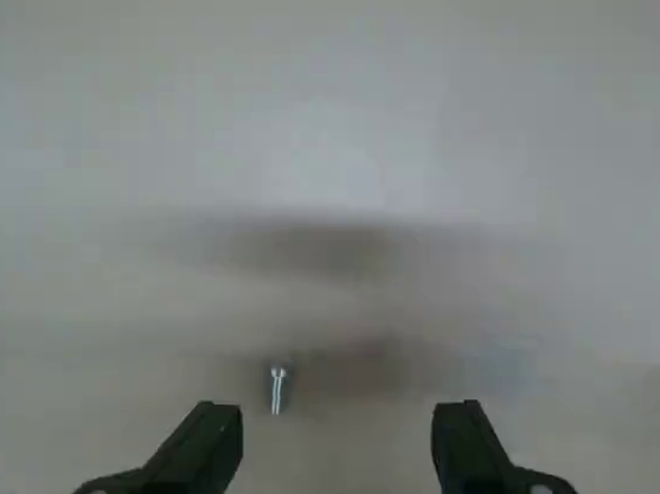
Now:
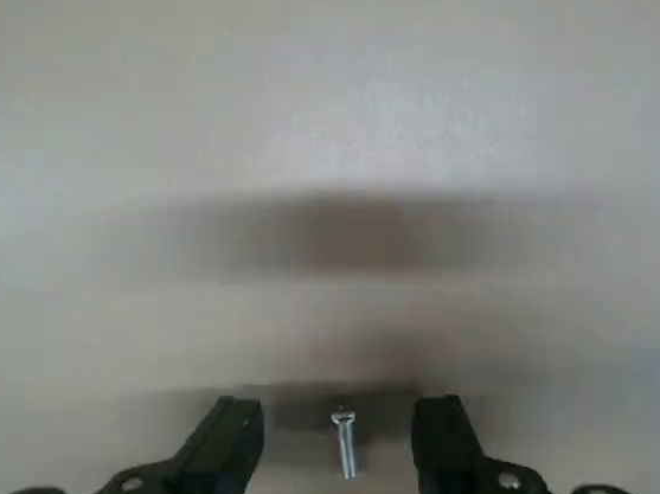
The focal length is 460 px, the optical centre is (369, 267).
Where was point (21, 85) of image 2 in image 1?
[111, 124]
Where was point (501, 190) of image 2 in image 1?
[399, 247]
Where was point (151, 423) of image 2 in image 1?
[149, 355]
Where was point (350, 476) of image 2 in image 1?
[275, 414]
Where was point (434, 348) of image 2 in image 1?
[342, 336]
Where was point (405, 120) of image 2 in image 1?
[349, 194]
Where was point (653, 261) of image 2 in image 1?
[482, 305]
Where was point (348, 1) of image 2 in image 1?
[328, 118]
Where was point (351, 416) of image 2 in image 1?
[283, 372]
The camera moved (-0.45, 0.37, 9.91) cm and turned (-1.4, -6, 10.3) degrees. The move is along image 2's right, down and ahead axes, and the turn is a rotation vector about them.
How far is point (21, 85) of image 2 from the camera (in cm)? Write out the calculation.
Same point in image 1: (111, 124)
Lens distortion: small
With the camera's turn undone = (111, 124) rotated by (1.4, 6, -10.3) degrees = (149, 162)
Disparity in x = 149 - 21 = 128 px
Pixels from centre = 149 - 369 = -220 px
Depth = (focal length * move right - pixels from centre * move ahead) / disparity = (460 * (-0.45) - (-220) * 9.91) / 128 = (-207 - (-2180.2)) / 128 = 1973.2 / 128 = 15.4 cm
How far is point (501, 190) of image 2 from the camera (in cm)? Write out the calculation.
Same point in image 1: (399, 247)
Lens distortion: small
With the camera's turn undone = (399, 247) rotated by (1.4, 6, -10.3) degrees = (443, 226)
Disparity in x = 443 - 501 = -58 px
Pixels from centre = 443 - 369 = 74 px
Depth = (focal length * move right - pixels from centre * move ahead) / disparity = (460 * (-0.45) - 74 * 9.91) / (-58) = (-207 - 733.34) / (-58) = -940.34 / (-58) = 16.2 cm
